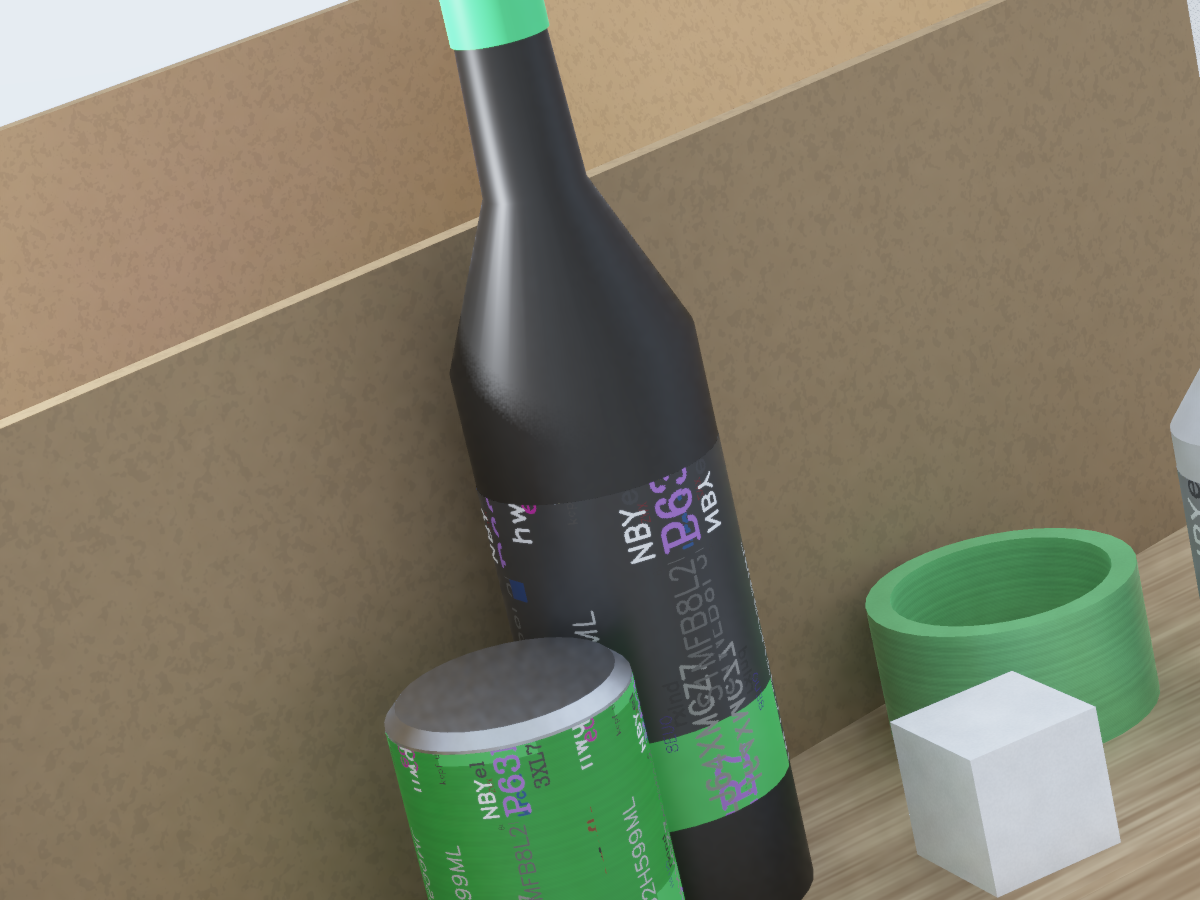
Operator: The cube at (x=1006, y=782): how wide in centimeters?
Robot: 6.5 centimetres
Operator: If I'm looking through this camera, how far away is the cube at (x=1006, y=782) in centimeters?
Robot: 103.9 centimetres
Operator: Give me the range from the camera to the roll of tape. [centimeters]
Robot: 111.9 centimetres
